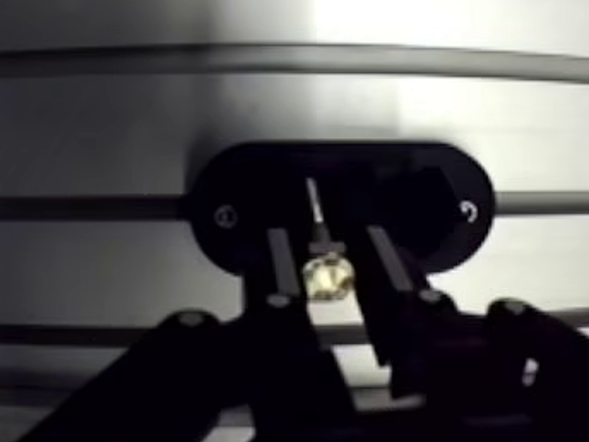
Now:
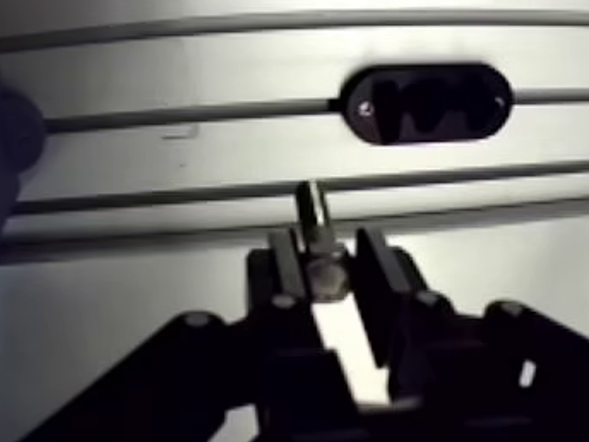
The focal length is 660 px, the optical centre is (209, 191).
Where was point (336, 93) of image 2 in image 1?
[182, 187]
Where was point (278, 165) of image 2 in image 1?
[93, 299]
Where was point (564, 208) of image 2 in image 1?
hidden
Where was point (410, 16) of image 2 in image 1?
[317, 60]
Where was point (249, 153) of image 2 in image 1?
[47, 276]
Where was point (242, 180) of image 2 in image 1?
[39, 317]
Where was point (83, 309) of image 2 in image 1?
out of view
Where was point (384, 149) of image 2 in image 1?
hidden
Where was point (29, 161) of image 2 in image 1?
out of view
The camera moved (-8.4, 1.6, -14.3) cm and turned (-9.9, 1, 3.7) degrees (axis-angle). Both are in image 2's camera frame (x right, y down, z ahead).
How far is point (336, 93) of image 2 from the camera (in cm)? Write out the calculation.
In image 1: (182, 187)
Lens distortion: small
With the camera's turn undone = (182, 187) rotated by (9.9, -1, -3.7) degrees = (166, 74)
Disparity in x = 166 - 336 = -170 px
Pixels from centre = 166 - 209 = -43 px
Depth = (focal length * move right - pixels from centre * move ahead) / disparity = (660 * (-8.4) - (-43) * (-14.3)) / (-170) = (-5544 - 614.9) / (-170) = -6158.9 / (-170) = 36.2 cm
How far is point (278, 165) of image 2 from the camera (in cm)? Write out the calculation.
In image 1: (93, 299)
Lens distortion: small
With the camera's turn undone = (93, 299) rotated by (9.9, -1, -3.7) degrees = (86, 192)
Disparity in x = 86 - 278 = -192 px
Pixels from centre = 86 - 209 = -123 px
Depth = (focal length * move right - pixels from centre * move ahead) / disparity = (660 * (-8.4) - (-123) * (-14.3)) / (-192) = (-5544 - 1758.9) / (-192) = -7302.9 / (-192) = 38.0 cm
